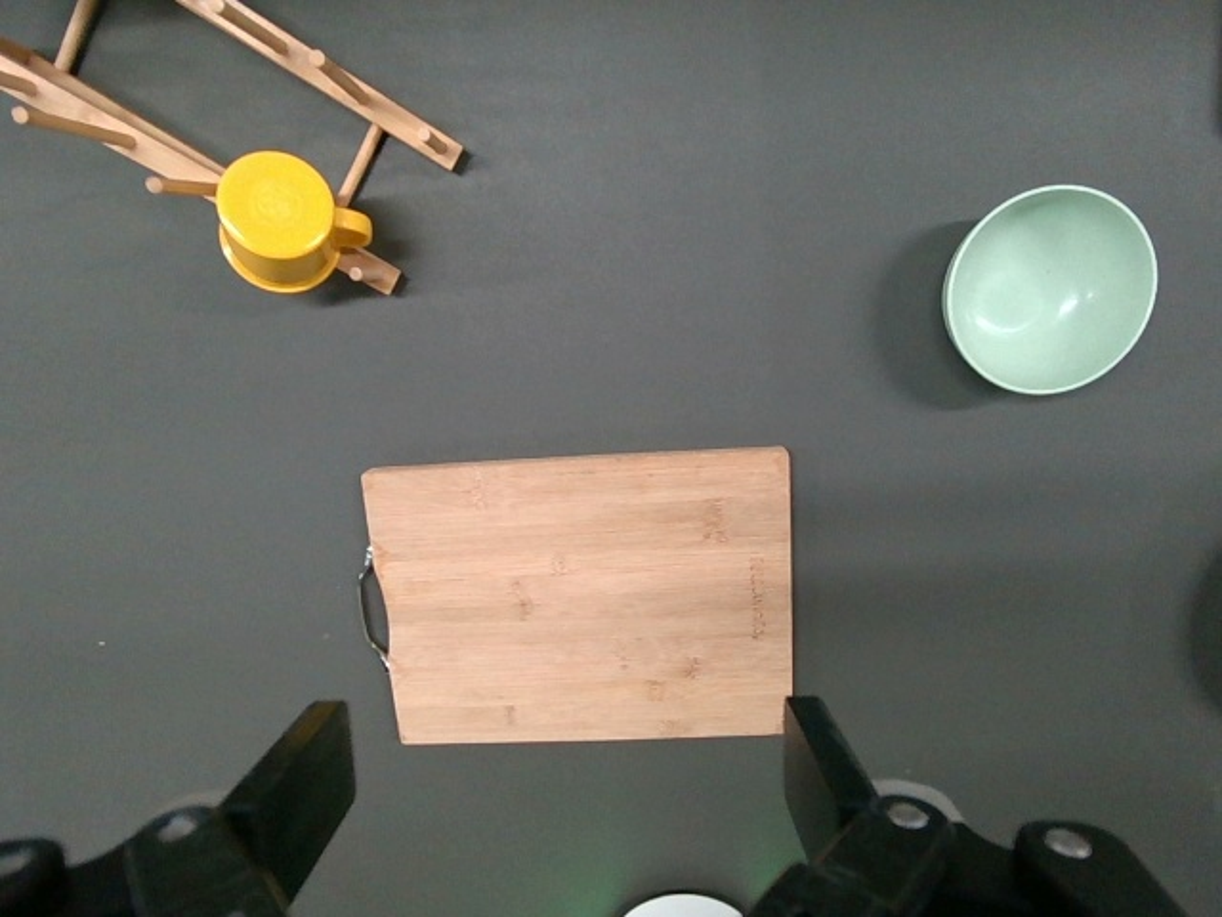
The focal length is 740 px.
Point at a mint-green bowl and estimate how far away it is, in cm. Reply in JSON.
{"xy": [1051, 287], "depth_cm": 52.5}
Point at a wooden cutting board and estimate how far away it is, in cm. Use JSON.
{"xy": [596, 597], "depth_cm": 59.3}
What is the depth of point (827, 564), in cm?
58.8
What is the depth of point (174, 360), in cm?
57.9
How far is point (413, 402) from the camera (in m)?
0.577
